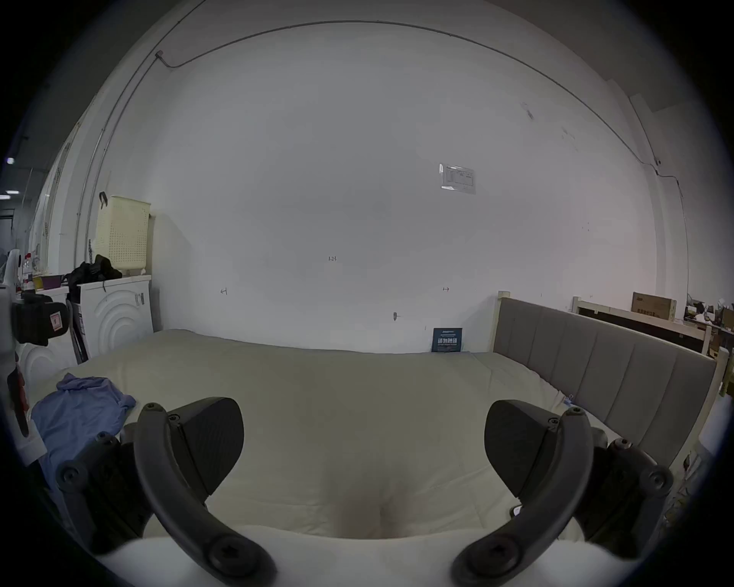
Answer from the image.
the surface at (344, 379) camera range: 789 millimetres.
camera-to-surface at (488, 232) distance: 1121 millimetres.
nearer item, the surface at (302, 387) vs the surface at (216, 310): The surface at (302, 387).
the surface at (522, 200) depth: 1102 millimetres.
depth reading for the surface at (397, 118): 1014 millimetres.
